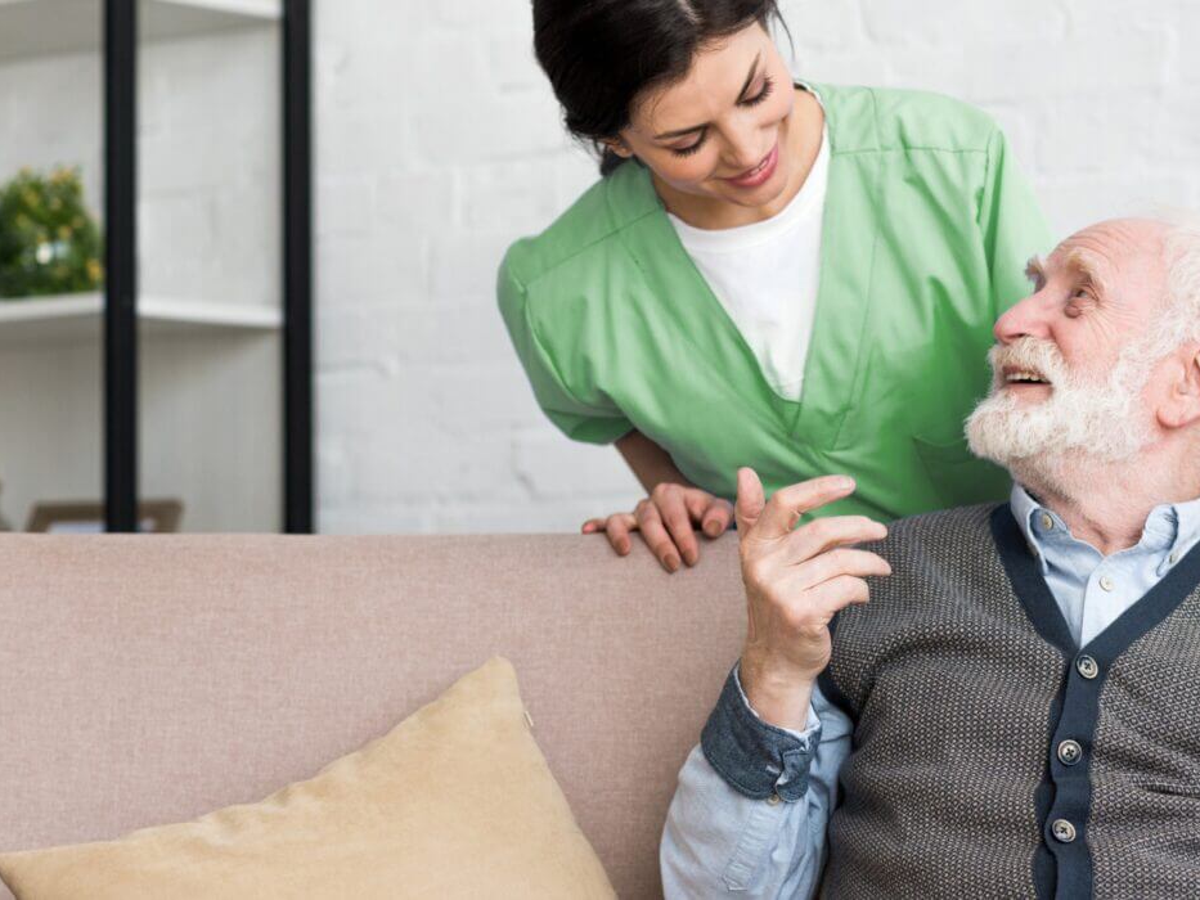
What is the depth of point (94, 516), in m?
2.949
